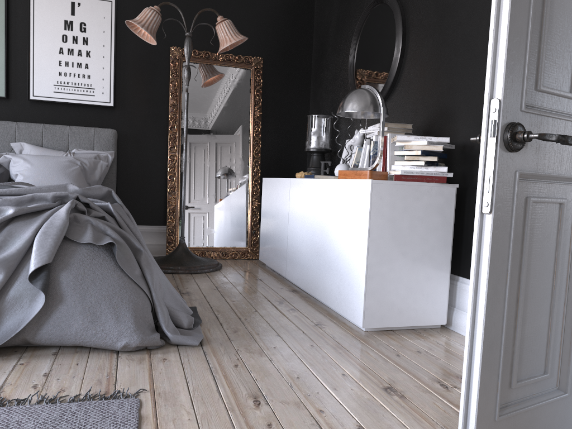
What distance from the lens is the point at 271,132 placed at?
18.2 ft

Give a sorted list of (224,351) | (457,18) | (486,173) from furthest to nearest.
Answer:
(457,18), (224,351), (486,173)

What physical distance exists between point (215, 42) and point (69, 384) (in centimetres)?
418

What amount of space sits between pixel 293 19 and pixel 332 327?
152 inches

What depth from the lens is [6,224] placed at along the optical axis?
2447 mm

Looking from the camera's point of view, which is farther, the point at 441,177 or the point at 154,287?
the point at 441,177

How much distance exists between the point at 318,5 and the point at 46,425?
16.5 feet

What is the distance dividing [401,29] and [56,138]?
3.31 meters

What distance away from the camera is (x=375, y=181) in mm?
2744

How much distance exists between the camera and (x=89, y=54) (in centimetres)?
488

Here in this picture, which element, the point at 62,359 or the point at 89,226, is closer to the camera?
the point at 62,359

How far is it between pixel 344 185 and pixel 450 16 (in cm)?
129

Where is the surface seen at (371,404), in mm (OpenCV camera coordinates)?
(334, 702, 1927)

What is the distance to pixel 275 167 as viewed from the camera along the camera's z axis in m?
5.59

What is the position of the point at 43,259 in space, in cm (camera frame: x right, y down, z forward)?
(-113, 16, 232)

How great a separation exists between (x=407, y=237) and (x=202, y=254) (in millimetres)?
2873

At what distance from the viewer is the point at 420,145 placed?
2.85 m

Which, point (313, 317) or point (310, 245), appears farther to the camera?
point (310, 245)

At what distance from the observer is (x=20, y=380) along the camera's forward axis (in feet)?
6.54

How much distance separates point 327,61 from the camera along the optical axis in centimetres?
517

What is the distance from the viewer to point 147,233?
5229mm

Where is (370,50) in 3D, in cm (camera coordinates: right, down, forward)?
(71, -146, 416)

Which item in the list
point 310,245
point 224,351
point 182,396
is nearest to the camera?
point 182,396
